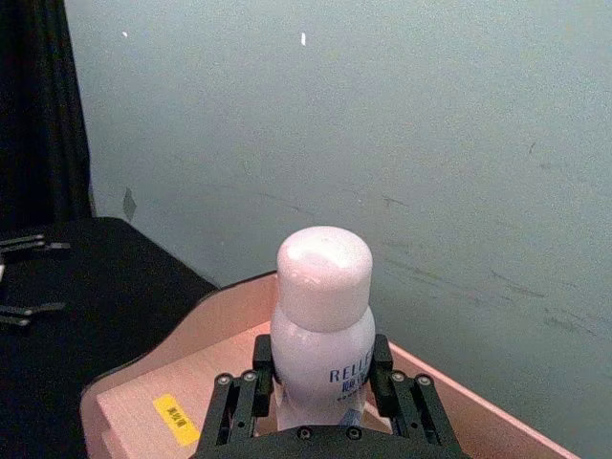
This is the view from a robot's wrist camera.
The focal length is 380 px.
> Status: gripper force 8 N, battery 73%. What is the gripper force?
8 N
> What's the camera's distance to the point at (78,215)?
93.8 cm
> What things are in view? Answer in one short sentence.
A white bottle held by a black gripper, a pinkish tray or box with a yellow label, a black surface, a dark curtain and a grey wall.
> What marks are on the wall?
Dark scuffs and scratches
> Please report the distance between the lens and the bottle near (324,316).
12.3 cm
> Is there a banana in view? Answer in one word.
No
